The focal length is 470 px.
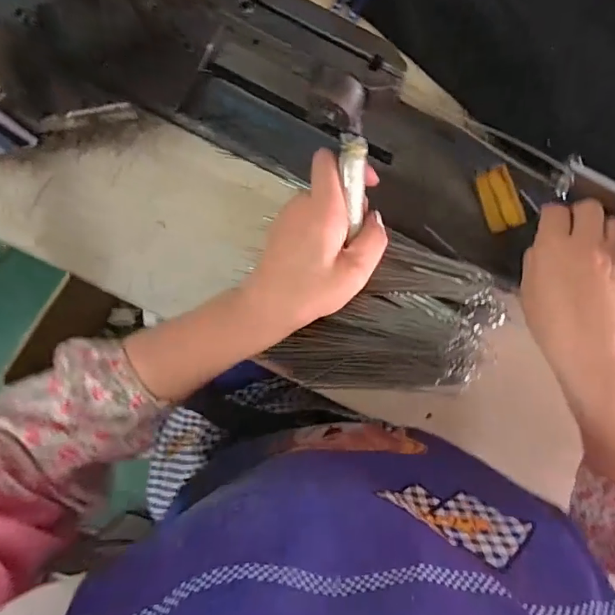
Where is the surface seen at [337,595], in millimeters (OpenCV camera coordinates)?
(13, 109, 183)

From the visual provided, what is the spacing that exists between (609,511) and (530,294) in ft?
0.50

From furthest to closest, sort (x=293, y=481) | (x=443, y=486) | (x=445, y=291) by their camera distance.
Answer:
(x=445, y=291) > (x=443, y=486) > (x=293, y=481)

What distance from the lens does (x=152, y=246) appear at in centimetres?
43.4

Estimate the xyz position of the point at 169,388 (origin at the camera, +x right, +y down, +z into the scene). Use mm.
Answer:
(-82, 48, 299)

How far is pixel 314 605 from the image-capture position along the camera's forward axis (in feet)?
0.58

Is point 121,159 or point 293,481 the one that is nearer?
point 293,481

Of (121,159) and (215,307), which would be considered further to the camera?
(121,159)

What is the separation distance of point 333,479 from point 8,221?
0.37 meters

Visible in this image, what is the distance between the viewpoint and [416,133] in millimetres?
386

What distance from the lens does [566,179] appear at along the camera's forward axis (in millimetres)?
279

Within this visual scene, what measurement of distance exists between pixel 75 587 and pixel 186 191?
1.007 feet

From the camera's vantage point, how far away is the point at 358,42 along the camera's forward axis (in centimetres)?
27.2

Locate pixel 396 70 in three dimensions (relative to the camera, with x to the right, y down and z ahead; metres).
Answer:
(0.054, -0.144, 0.271)

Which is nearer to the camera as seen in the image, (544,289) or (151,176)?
(544,289)

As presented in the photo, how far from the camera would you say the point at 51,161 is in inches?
17.07

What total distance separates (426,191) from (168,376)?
253 millimetres

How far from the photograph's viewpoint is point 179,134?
428mm

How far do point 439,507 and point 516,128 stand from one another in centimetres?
35.7

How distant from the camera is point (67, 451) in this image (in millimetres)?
270

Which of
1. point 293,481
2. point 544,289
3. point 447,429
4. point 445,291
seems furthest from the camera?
point 447,429

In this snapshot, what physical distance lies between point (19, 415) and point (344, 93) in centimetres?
25.4

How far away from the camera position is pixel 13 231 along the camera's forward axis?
435 mm
